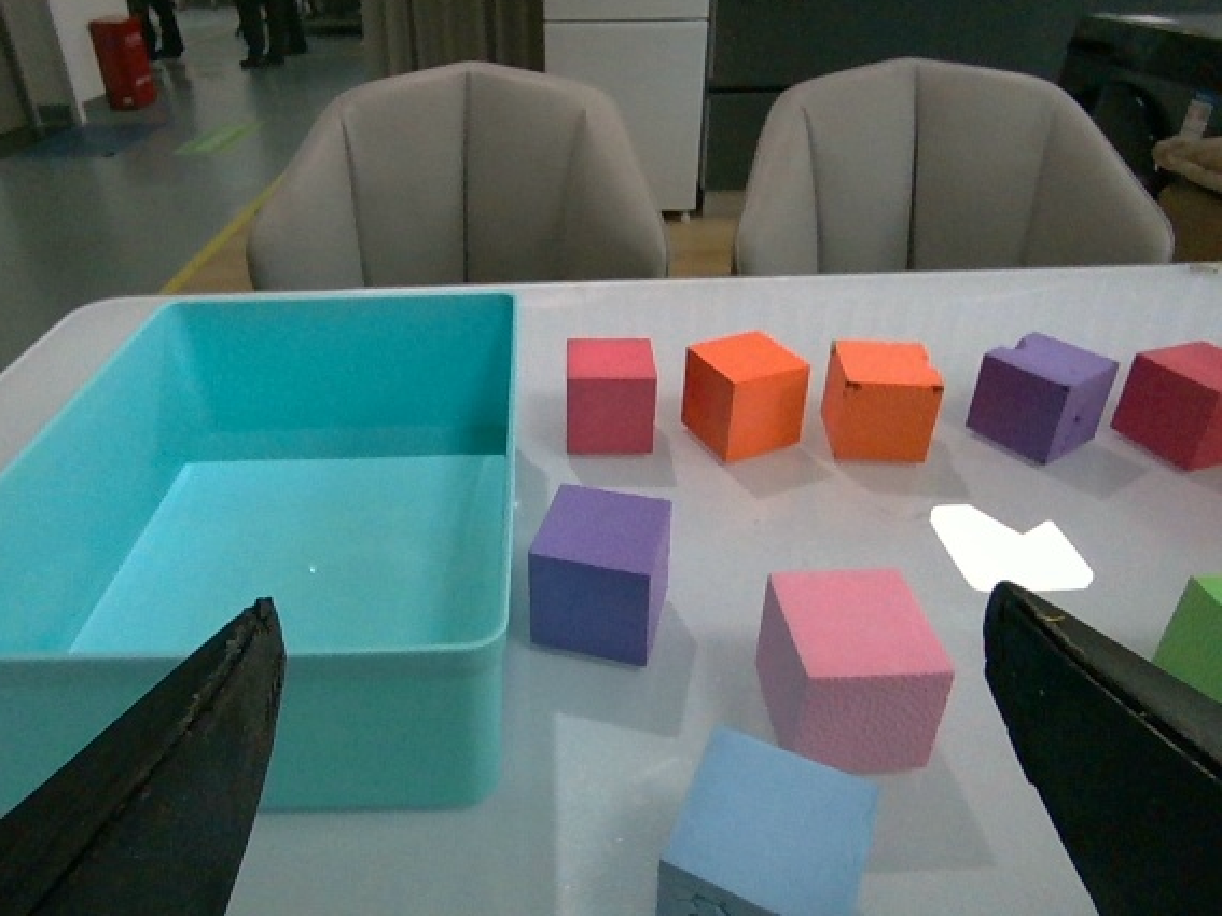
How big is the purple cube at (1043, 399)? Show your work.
True size: about 8.2 cm
Opposite edges: (979, 376), (1099, 419)
Size in the image = sqrt((1099 - 979)^2 + (419 - 376)^2) = 127 px
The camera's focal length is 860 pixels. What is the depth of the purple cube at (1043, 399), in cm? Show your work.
Distance = focal length * true size / size in the image = 860 * 8.2 / 127 = 55.5 cm
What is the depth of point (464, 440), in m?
0.598
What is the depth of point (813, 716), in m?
0.349
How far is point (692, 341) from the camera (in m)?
0.741
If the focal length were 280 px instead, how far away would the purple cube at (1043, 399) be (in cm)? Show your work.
Distance = focal length * true size / size in the image = 280 * 8.2 / 127 = 18.1 cm
